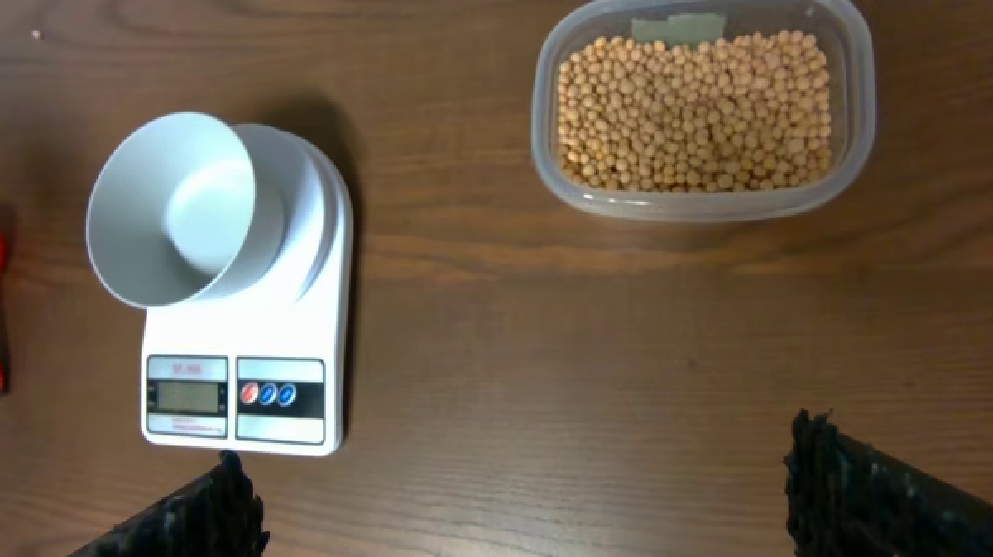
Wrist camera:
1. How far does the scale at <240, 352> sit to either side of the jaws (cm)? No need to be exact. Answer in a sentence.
To line the gripper up with the scale at <240, 352>, it needs to move 18 centimeters left.
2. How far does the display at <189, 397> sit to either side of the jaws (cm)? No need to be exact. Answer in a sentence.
To line the gripper up with the display at <189, 397>, it needs to move 22 centimeters left.
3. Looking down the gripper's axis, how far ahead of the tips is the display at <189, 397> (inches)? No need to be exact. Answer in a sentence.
The axial distance from the jaws to the display at <189, 397> is 9 inches.
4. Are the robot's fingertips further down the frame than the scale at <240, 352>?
Yes.
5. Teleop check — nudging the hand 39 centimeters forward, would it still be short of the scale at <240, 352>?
No
